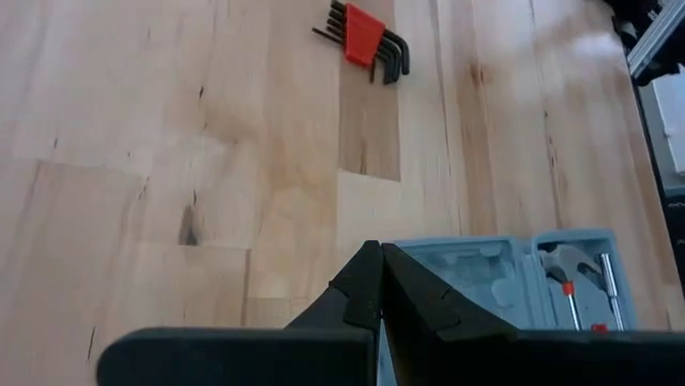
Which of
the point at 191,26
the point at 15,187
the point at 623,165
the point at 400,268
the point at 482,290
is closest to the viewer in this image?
the point at 400,268

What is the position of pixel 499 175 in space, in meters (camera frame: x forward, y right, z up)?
(0.262, 0.117, 0.016)

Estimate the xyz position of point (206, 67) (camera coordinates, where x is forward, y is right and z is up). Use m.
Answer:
(0.162, -0.066, 0.061)

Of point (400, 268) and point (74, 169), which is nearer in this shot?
point (400, 268)

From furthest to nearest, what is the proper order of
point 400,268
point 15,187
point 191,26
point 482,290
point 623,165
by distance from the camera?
point 623,165
point 482,290
point 191,26
point 15,187
point 400,268

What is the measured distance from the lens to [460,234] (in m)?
0.226

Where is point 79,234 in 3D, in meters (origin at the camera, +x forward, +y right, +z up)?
(0.124, -0.096, -0.014)

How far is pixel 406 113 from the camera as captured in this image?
0.736 feet

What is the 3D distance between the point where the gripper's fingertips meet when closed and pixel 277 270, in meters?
0.065

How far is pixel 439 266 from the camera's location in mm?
194

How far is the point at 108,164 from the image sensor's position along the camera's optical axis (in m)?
0.133

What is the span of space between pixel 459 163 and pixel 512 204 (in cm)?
5.9

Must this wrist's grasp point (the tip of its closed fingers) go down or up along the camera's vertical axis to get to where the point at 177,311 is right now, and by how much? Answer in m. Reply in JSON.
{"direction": "down", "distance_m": 0.026}

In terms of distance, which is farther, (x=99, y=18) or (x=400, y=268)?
(x=99, y=18)

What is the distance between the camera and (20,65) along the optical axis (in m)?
0.126

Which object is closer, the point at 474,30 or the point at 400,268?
the point at 400,268

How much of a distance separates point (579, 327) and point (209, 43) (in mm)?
289

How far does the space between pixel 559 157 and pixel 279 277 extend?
11.25 inches

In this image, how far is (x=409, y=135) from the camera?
0.222 metres

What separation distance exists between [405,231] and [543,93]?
0.231 metres

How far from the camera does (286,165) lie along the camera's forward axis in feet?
0.565

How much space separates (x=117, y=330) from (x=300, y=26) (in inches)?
6.75

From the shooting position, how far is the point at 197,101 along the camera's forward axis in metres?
0.157

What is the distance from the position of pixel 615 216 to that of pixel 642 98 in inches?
9.39

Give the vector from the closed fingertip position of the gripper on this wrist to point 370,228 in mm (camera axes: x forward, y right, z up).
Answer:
(80, 4, 1)

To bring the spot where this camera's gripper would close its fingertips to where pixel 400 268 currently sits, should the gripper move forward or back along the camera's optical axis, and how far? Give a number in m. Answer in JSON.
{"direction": "back", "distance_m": 0.026}

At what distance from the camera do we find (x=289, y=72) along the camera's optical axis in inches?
7.31
